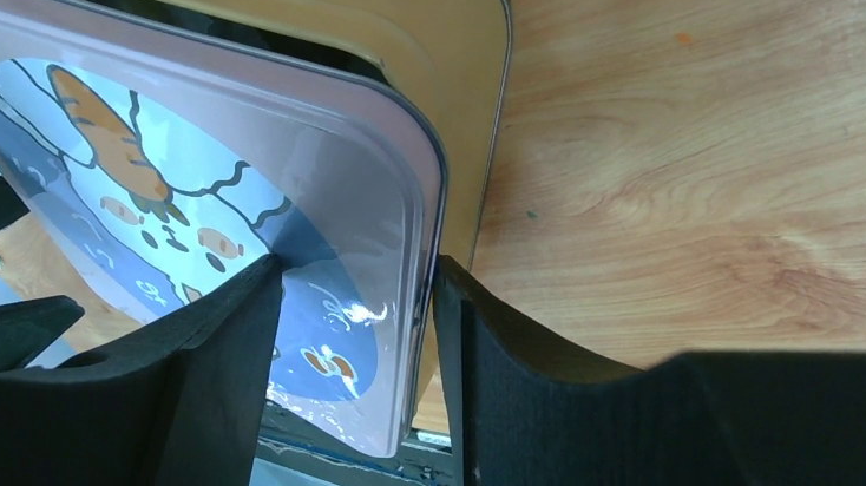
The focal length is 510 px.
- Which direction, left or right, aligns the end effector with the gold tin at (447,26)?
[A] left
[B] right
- B
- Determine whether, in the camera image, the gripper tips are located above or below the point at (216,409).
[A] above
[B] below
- A
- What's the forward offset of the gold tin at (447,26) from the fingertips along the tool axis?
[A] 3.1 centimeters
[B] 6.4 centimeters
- A
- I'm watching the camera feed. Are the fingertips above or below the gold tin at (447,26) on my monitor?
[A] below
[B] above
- A
